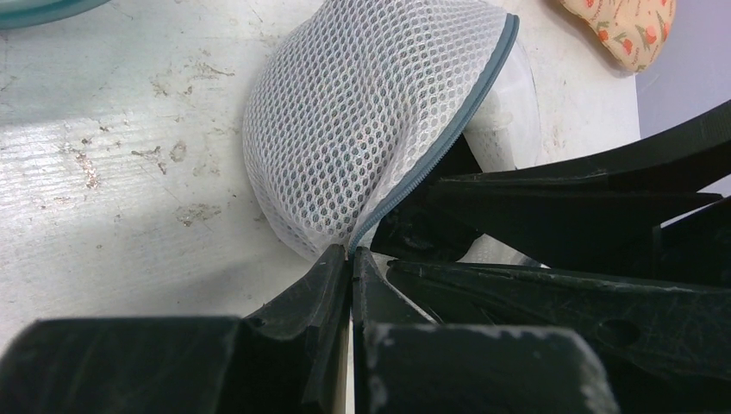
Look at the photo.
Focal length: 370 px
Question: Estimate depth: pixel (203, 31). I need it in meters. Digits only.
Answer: 0.19

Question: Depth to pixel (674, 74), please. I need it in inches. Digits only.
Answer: 22

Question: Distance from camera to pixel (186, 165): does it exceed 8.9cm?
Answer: Yes

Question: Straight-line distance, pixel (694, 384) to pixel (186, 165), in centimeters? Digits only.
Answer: 21

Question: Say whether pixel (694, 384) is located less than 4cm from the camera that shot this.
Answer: No

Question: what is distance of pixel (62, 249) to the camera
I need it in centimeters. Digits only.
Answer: 16

